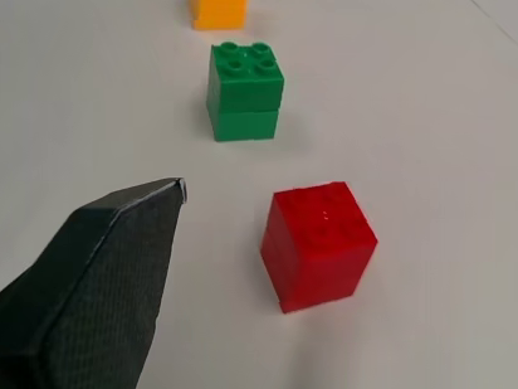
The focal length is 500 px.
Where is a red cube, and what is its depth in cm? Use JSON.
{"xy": [318, 243], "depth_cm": 17.5}
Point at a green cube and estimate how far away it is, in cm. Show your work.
Position in the image: (244, 88)
Endpoints: (243, 140), (247, 44)
Apparent span = sqrt((247 - 243)^2 + (140 - 44)^2) = 96 px
True span: about 4.8 cm
Distance from the camera = focal length * true span / apparent span = 500 * 4.8 / 96 = 25.0 cm
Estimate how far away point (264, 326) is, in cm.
18.6
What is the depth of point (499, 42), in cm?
41.2
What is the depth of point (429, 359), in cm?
19.0
